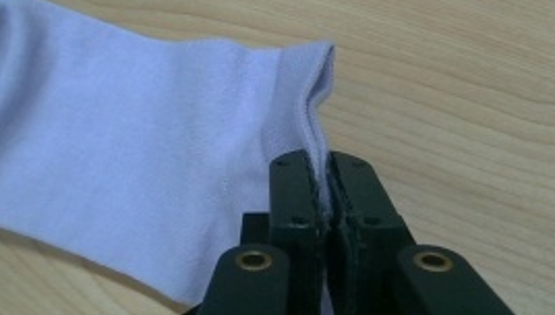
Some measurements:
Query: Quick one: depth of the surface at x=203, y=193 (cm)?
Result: 12.9 cm.
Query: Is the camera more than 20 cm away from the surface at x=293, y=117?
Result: No.
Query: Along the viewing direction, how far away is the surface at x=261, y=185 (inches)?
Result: 4.6 in.
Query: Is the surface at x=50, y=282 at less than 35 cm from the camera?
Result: Yes.
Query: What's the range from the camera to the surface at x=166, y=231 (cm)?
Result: 13.5 cm.
